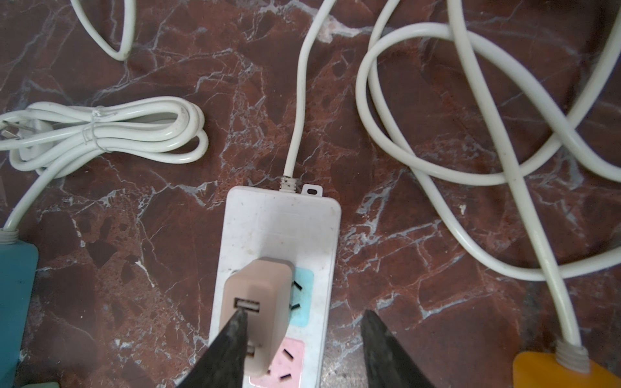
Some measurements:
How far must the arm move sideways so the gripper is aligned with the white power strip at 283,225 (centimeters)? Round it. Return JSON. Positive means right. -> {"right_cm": -1}
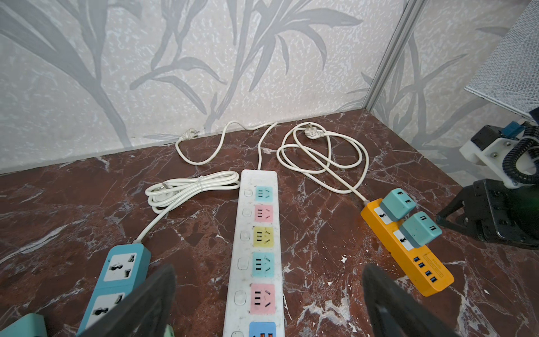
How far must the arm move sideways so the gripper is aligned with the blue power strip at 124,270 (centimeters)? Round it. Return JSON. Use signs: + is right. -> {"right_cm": -21}
